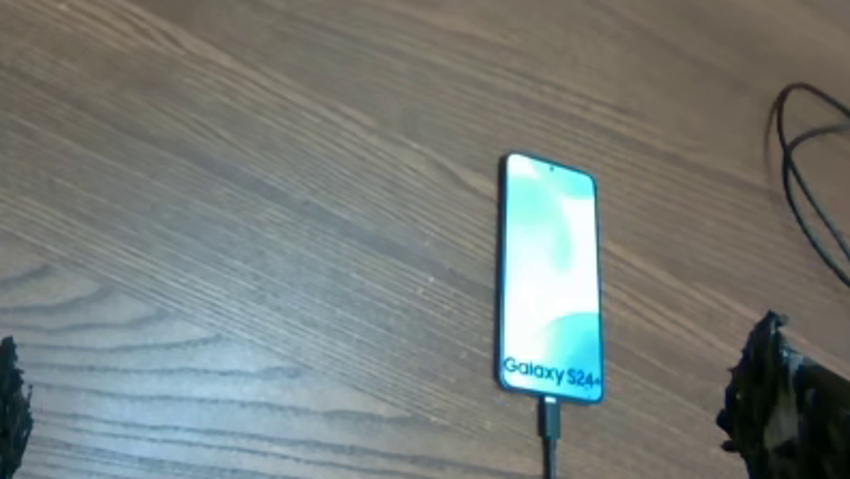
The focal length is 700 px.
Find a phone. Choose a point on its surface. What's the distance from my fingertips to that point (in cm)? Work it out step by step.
Where the fingertips would meet: pixel (351, 387), depth ≈ 9.5 cm
Phone: pixel (550, 213), depth ≈ 47.3 cm
Forward = object depth − fingertip depth = 47.3 − 9.5 = 37.8 cm
Right of the fingertips ≈ 13.1 cm
Down from the fingertips ≈ 1.6 cm
Total distance = √(forward² + right² + down²) = √(37.8² + 13.1² + 1.6²) = 40.0 cm
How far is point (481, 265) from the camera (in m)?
0.447
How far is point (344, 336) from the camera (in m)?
0.394
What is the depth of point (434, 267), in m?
0.433
